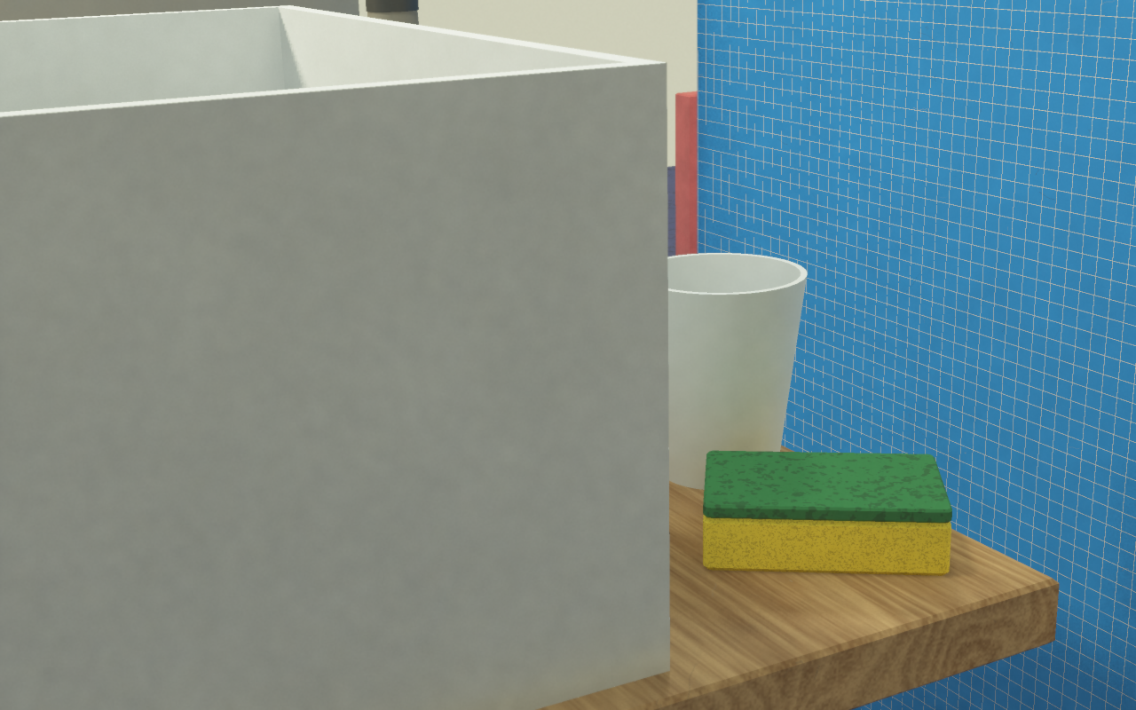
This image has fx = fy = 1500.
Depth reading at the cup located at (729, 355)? about 27.0 in
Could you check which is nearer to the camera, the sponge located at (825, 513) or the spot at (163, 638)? the spot at (163, 638)
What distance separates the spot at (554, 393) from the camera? about 19.5 in
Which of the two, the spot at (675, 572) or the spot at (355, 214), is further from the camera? the spot at (675, 572)
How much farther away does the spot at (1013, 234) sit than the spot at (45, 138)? about 27.3 in
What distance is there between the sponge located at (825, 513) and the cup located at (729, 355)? about 4.0 in
